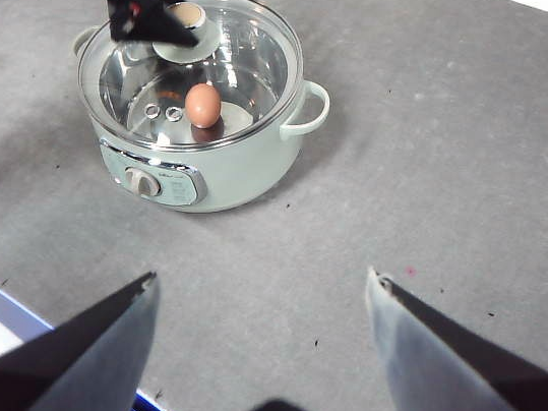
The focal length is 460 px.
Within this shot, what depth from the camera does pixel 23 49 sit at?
2.266 feet

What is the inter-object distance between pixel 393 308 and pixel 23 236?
0.53m

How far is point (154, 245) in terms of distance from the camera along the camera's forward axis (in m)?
0.53

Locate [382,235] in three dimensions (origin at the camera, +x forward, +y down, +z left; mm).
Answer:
(530, 35, -125)

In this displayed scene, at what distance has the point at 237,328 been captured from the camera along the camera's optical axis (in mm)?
478

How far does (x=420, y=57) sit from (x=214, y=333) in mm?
488

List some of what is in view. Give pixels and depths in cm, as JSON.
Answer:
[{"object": "egg", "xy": [203, 105], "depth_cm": 51.4}]

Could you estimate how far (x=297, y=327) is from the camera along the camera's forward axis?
1.569 ft

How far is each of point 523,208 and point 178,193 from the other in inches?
15.69

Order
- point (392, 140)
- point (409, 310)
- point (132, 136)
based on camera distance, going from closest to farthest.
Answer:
point (409, 310), point (132, 136), point (392, 140)

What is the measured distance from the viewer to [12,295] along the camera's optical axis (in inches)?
19.54

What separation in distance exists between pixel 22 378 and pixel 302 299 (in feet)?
1.43

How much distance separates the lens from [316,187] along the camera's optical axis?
0.56 meters

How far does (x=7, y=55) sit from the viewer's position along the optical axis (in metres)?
0.68

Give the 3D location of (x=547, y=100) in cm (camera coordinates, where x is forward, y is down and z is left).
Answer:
(62.7, -14.4, -37.3)

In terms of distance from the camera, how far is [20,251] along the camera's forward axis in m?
0.52

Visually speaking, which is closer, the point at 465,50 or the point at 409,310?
the point at 409,310

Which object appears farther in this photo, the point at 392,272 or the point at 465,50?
the point at 465,50
